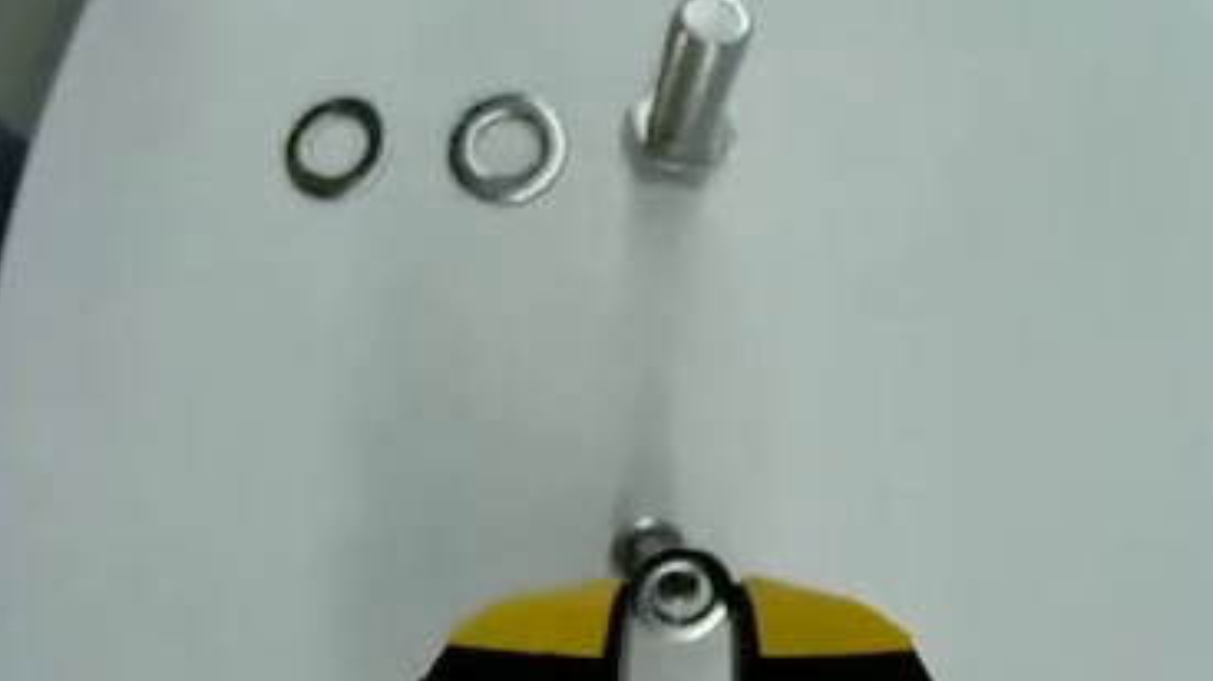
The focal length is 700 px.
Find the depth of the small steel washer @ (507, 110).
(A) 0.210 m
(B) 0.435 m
(A)
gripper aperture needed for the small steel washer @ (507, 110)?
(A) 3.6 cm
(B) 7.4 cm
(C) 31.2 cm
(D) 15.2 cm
(A)
